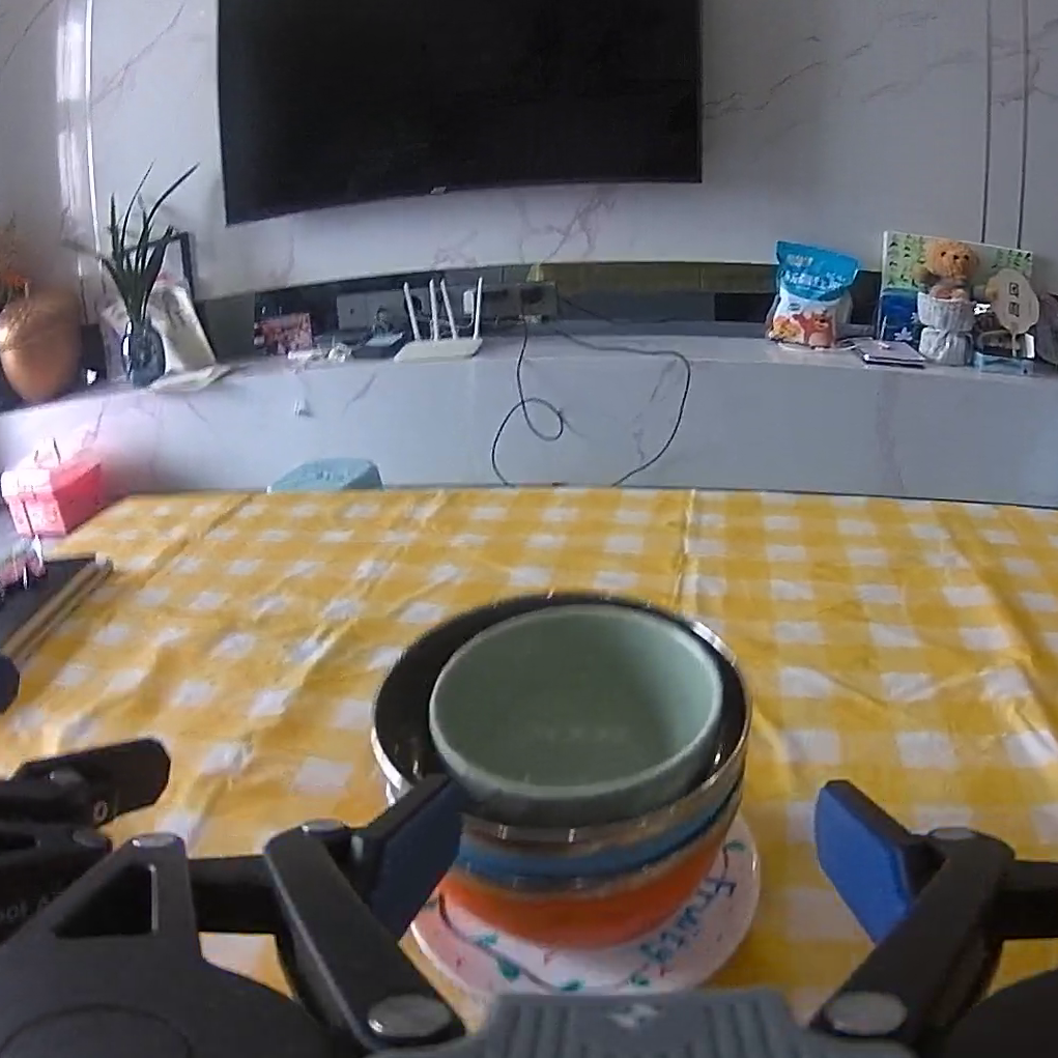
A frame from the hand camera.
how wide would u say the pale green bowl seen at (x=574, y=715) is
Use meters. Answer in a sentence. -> The pale green bowl seen at (x=574, y=715) is approximately 0.096 meters in width.
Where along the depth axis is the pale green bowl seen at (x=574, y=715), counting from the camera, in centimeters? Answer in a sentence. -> The distance between the lens and the pale green bowl seen at (x=574, y=715) is 28.8 centimeters.
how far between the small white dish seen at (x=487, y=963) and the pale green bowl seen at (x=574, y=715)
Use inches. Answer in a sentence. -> The estimated distance from the pale green bowl seen at (x=574, y=715) to the small white dish seen at (x=487, y=963) is 4.0 inches.
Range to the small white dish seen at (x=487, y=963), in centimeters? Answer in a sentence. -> From where the picture was taken, the small white dish seen at (x=487, y=963) is about 26.8 centimeters away.
